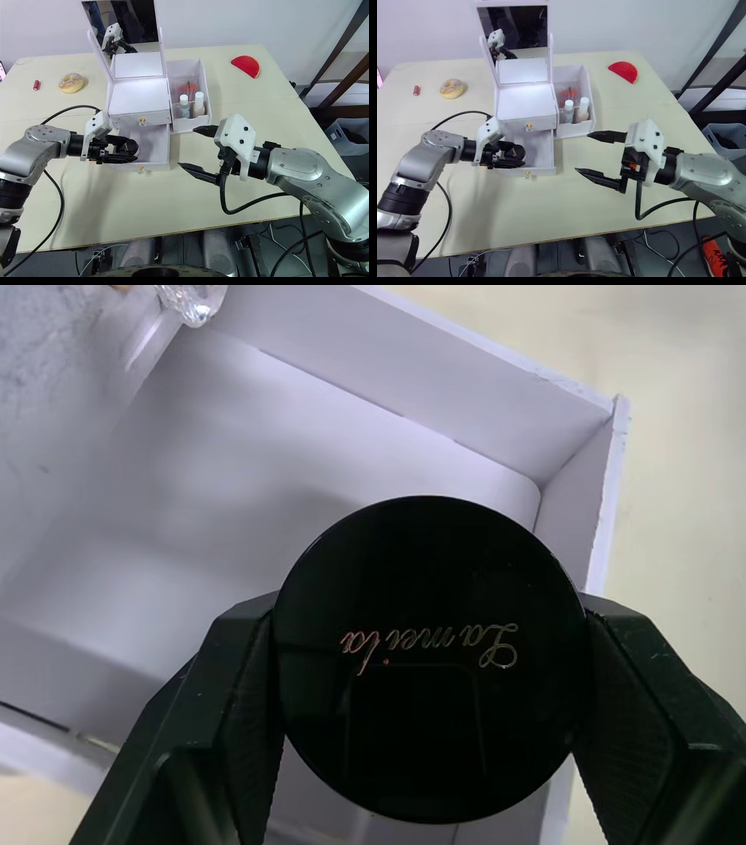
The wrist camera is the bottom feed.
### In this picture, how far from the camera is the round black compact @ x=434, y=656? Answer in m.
Around 0.074 m

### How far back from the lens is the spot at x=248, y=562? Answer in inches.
Around 5.6 in

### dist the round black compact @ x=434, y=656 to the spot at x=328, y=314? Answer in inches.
Around 4.6 in

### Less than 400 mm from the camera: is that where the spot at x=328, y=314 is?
Yes

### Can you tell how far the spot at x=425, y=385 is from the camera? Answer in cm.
Around 15.5 cm

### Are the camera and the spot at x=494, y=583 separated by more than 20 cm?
No

